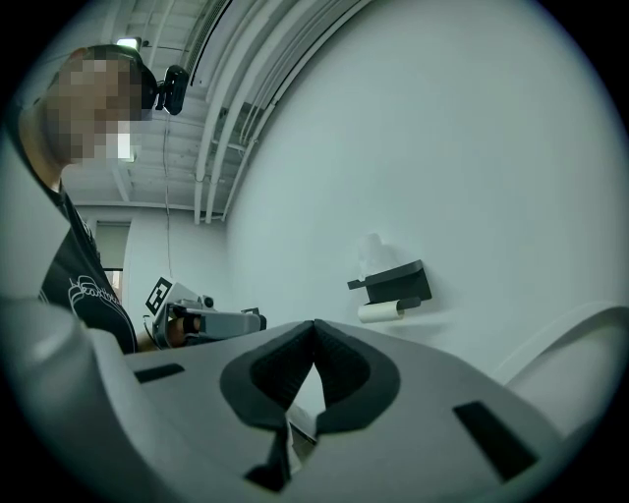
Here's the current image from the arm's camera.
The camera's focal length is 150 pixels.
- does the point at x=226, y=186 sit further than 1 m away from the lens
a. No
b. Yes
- b.
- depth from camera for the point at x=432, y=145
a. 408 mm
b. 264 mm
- b.
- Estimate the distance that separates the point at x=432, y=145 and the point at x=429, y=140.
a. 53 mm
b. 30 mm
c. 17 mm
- c.
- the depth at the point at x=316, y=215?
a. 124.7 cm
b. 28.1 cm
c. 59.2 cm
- c.
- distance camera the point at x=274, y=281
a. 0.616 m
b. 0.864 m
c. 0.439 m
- b.
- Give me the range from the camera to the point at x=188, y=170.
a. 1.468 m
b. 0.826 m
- a.
